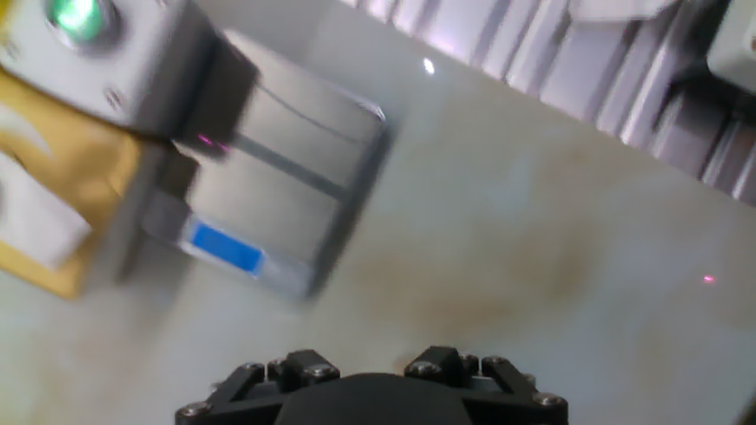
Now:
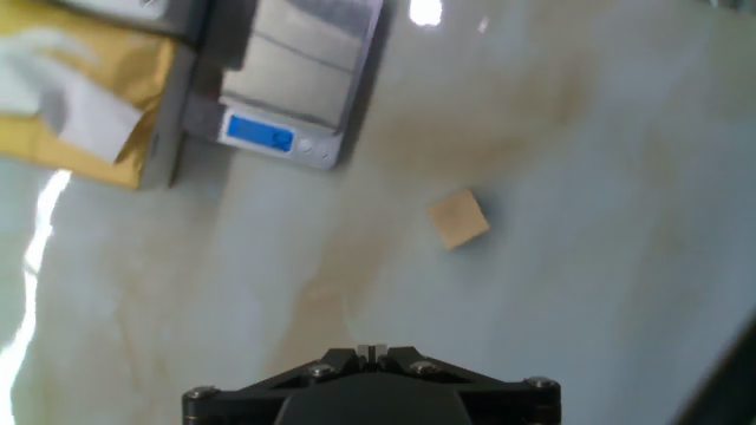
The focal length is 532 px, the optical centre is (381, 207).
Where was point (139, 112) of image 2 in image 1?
[85, 221]
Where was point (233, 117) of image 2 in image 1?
[199, 225]
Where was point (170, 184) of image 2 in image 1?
[113, 286]
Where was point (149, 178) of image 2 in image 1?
[85, 288]
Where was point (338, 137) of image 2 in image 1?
[312, 265]
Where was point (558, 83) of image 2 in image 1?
[559, 245]
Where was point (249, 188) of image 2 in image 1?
[202, 303]
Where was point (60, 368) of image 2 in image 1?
out of view
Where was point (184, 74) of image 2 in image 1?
[151, 174]
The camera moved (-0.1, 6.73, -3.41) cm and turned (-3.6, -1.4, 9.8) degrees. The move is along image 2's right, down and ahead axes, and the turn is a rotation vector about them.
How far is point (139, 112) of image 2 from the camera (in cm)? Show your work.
Same point in image 1: (85, 221)
Lens distortion: small
Without the rotation = (85, 221) rotated by (3.6, 1.4, -9.8) degrees = (106, 236)
Parallax in y = 236 - 112 = 124 px
Pixels from centre = 236 - 207 = 29 px
Depth = (focal length * move down - pixels from centre * move ahead) / parallax = (532 * 6.73 - 29 * (-3.41)) / 124 = (3580.36 - (-98.89)) / 124 = 3679.25 / 124 = 29.7 cm
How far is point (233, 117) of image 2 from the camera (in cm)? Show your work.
Same point in image 1: (199, 225)
Lens distortion: small
Without the rotation = (199, 225) rotated by (3.6, 1.4, -9.8) degrees = (216, 221)
Parallax in y = 221 - 117 = 104 px
Pixels from centre = 221 - 207 = 14 px
Depth = (focal length * move down - pixels from centre * move ahead) / parallax = (532 * 6.73 - 14 * (-3.41)) / 104 = (3580.36 - (-47.74)) / 104 = 3628.1 / 104 = 34.9 cm
